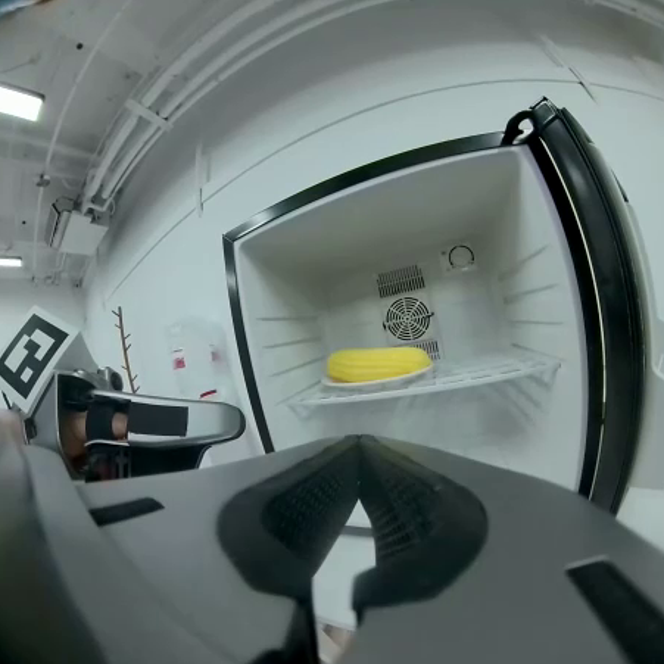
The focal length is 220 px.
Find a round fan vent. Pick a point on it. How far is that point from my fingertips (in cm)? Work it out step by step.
Where the fingertips would meet: pixel (349, 429), depth ≈ 10.7 cm
Round fan vent: pixel (408, 317), depth ≈ 41.6 cm
Forward = object depth - fingertip depth = 41.6 - 10.7 = 30.9 cm
Right of the fingertips ≈ 9.3 cm
Down from the fingertips ≈ -6.8 cm
Distance = √(forward² + right² + down²) = √(30.9² + 9.3² + (-6.8)²) = 33.0 cm
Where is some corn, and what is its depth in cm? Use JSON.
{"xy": [365, 364], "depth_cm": 30.7}
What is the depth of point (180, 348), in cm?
99.9
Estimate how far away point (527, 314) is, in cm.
26.8
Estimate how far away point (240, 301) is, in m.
0.276
